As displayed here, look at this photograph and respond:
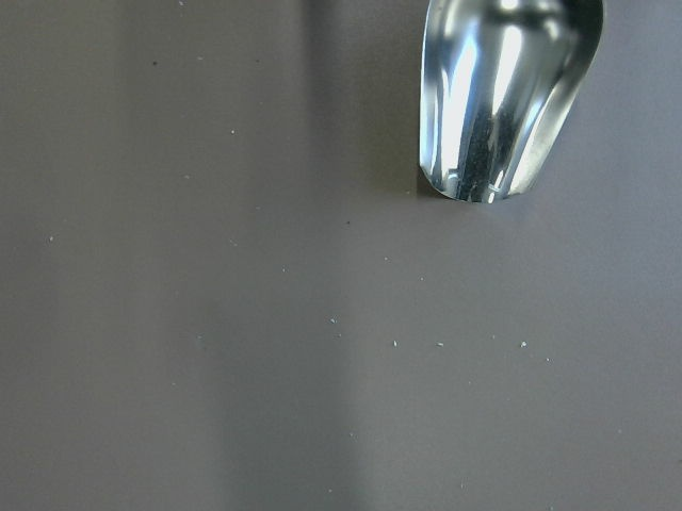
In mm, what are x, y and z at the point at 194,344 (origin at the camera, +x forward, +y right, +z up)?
(326, -98, -60)

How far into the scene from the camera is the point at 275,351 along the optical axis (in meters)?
0.322

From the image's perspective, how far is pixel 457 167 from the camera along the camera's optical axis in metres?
0.298

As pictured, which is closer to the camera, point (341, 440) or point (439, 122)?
point (439, 122)

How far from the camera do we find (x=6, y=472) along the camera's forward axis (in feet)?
1.107

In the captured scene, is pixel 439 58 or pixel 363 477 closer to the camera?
pixel 439 58

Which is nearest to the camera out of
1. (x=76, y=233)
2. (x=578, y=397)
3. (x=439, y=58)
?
(x=439, y=58)

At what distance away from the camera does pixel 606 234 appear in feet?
1.001

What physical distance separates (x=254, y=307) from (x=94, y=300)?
0.359ft

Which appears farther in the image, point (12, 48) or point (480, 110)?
point (12, 48)

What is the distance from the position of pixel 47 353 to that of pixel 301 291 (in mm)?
179

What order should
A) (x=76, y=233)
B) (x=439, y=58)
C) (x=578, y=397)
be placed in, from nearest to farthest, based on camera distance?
(x=439, y=58), (x=578, y=397), (x=76, y=233)

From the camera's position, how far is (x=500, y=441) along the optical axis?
0.312 meters

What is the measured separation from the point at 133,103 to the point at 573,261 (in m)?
0.302

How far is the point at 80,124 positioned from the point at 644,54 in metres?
0.365

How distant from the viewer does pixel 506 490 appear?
31.2 cm

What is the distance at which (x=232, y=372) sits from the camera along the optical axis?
1.064 ft

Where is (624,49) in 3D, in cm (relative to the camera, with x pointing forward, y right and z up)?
(30.3, 17.4, 12.6)

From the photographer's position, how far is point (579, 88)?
285 mm

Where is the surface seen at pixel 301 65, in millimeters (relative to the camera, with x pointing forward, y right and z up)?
(319, -27, 122)

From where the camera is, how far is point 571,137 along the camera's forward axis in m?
0.306

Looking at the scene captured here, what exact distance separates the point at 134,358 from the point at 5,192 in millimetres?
144

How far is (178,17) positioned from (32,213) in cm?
16.5
